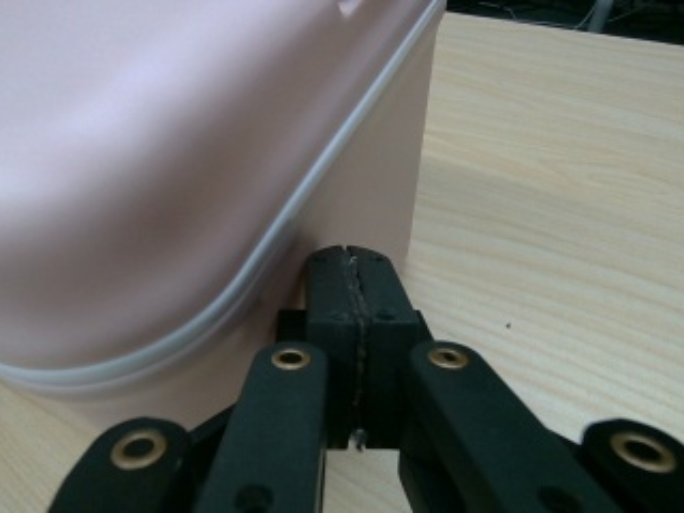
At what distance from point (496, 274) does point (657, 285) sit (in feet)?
0.225

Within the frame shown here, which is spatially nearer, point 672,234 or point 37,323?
point 37,323

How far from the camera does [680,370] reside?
0.194 metres

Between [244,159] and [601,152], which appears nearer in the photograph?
[244,159]

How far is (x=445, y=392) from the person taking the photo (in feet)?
0.212

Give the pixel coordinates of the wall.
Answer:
(375,182)

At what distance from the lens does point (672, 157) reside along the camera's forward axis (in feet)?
0.904

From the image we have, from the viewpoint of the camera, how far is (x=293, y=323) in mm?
93

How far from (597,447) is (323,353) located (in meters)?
0.037

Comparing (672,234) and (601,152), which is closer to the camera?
(672,234)

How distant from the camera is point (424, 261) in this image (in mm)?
234

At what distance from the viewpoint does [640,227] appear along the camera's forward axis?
0.795 feet

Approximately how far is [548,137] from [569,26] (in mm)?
1653

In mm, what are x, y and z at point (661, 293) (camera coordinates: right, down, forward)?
(141, 17, 217)

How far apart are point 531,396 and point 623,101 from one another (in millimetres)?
224

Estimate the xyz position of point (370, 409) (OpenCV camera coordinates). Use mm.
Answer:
(5, 26, 79)

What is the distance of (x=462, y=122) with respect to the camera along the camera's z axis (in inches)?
12.05

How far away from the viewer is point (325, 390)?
65mm
